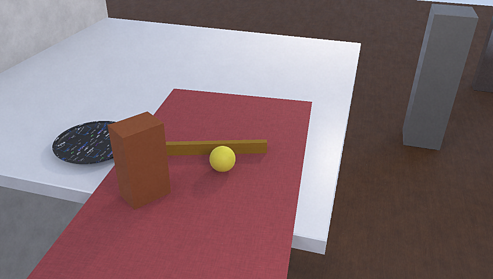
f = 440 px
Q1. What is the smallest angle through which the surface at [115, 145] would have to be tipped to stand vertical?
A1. 0 degrees

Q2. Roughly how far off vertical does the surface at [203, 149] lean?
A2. 0 degrees

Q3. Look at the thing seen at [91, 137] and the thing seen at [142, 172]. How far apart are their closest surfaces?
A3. 3.5 inches

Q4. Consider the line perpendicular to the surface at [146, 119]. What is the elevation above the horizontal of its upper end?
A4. 90 degrees

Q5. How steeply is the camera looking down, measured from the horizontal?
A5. 32 degrees

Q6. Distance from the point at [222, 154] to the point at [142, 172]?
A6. 5.3 inches

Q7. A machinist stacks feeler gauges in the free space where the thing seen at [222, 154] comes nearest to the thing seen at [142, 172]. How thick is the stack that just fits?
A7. 3.1 inches

